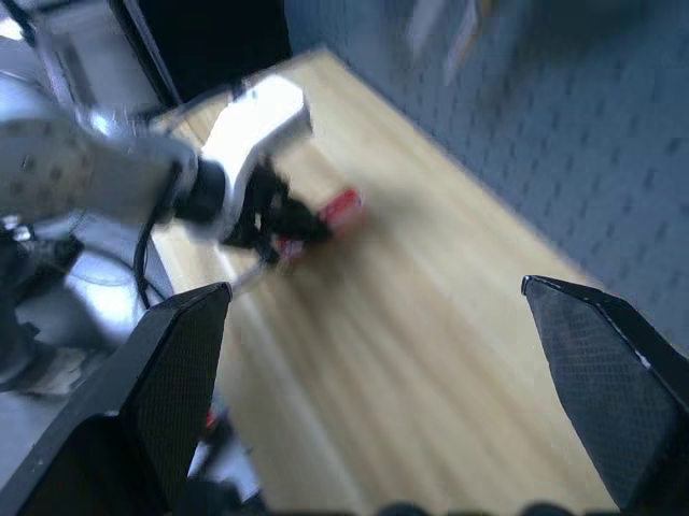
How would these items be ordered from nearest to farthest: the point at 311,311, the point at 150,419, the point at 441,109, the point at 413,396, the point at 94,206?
1. the point at 150,419
2. the point at 94,206
3. the point at 413,396
4. the point at 311,311
5. the point at 441,109

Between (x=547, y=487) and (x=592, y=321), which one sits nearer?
(x=592, y=321)

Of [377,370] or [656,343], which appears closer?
[656,343]

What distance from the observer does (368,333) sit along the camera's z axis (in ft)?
1.090

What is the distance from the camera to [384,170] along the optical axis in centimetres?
43.2

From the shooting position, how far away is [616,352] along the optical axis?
70 millimetres

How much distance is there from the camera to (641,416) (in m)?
0.065

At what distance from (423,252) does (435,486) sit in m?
0.182

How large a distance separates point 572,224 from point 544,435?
156 millimetres

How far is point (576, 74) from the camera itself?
10.12 inches

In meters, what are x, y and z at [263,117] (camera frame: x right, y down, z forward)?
(-0.051, -0.093, 0.282)

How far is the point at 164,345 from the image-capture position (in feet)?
0.231

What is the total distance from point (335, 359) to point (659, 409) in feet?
0.894

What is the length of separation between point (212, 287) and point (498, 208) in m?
0.347

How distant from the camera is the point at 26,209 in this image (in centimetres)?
20.1

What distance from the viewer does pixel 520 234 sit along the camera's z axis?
371 mm

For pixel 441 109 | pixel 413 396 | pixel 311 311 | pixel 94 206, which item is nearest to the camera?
pixel 94 206

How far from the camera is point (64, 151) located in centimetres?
20.2

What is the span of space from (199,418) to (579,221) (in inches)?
12.45

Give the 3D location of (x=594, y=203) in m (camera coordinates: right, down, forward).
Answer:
(0.178, -0.038, 0.295)

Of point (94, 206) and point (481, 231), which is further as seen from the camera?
point (481, 231)

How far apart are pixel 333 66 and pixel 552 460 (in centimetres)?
48.4

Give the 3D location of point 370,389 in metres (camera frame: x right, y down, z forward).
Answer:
(0.023, 0.096, 0.308)
